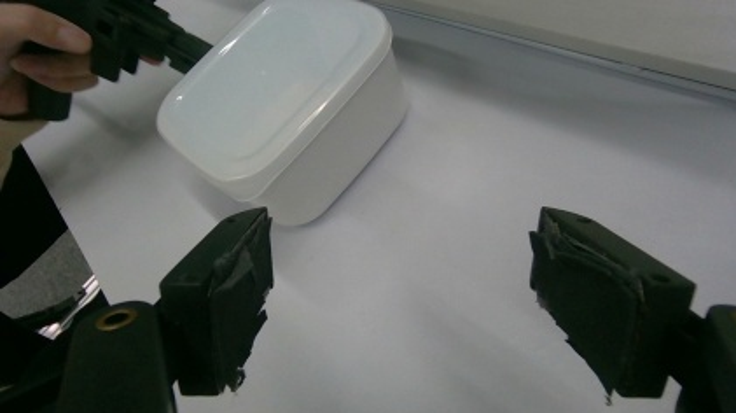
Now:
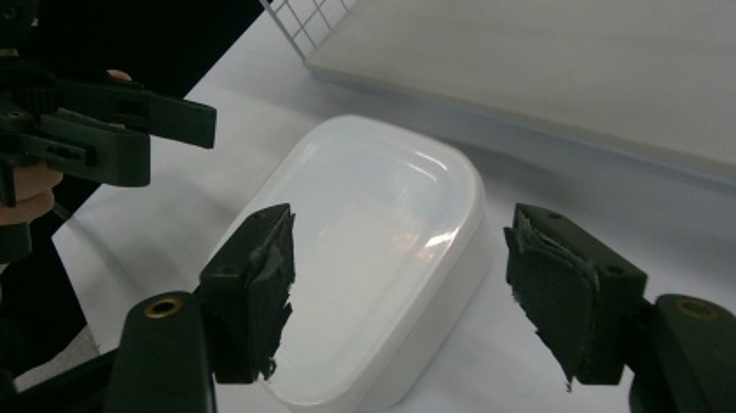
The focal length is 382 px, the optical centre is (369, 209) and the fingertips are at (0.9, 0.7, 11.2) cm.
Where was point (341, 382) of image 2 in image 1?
[262, 161]
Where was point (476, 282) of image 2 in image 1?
[391, 128]
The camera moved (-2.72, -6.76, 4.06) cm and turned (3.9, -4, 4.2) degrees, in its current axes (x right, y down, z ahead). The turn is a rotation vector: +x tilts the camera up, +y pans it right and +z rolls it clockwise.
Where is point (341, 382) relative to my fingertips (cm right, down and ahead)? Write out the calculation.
In image 1: (262, 161)
Lens distortion: small
Without the rotation = (262, 161) rotated by (-3.9, 4, -4.2) degrees = (289, 195)
Shift in y = 195 - 382 = -187 px
Pixels from centre = 195 - 209 = -14 px
Depth = (focal length × move down - pixels from centre × move ahead) / shift = (382 × (-6.76) - (-14) × 4.06) / (-187) = (-2582.32 - (-56.84)) / (-187) = -2525.48 / (-187) = 13.5 cm
Right of the camera = (x - centre x) × depth / focal length = (341 - 369) × 13.5 / 382 = -1.0 cm
Down from the camera = (y - centre y) × depth / focal length = (382 - 209) × 13.5 / 382 = 6.1 cm
From the fingertips = (right, down, depth) - fingertips = (-1.0, 6.1, 13.5) - (0.9, 0.7, 11.2) = (-1.9, 5.4, 2.3) cm
Between the fingers? no
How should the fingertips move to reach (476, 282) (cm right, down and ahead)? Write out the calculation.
In image 1: (391, 128)
Lens distortion: small
Without the rotation = (391, 128) rotated by (-3.9, 4, -4.2) degrees = (412, 152)
Shift in y = 152 - 282 = -130 px
Pixels from centre = 152 - 209 = -57 px
Depth = (focal length × move down - pixels from centre × move ahead) / shift = (382 × (-6.76) - (-57) × 4.06) / (-130) = (-2582.32 - (-231.42)) / (-130) = -2350.9 / (-130) = 18.1 cm
Right of the camera = (x - centre x) × depth / focal length = (476 - 369) × 18.1 / 382 = 5.1 cm
Down from the camera = (y - centre y) × depth / focal length = (282 - 209) × 18.1 / 382 = 3.5 cm
From the fingertips = (right, down, depth) - fingertips = (5.1, 3.5, 18.1) - (0.9, 0.7, 11.2) = (4.2, 2.8, 6.9) cm
Between the fingers? no
